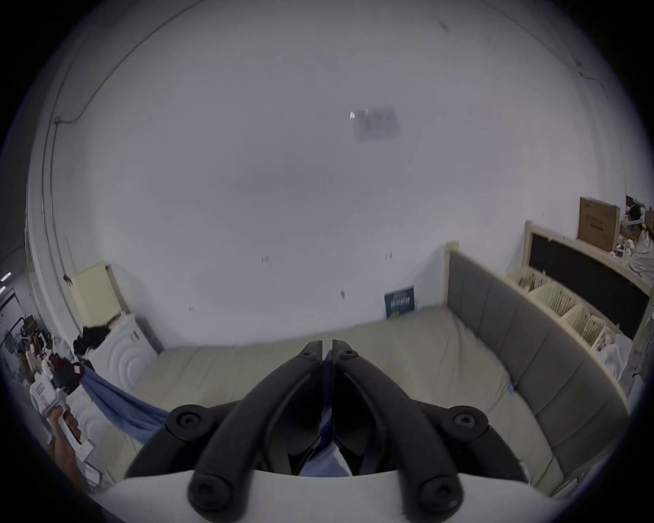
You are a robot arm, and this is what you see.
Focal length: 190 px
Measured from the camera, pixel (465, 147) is 0.758 m away.
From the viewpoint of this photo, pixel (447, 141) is 0.755 m away.
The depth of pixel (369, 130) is 0.756 m.
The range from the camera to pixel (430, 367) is 0.621 m.
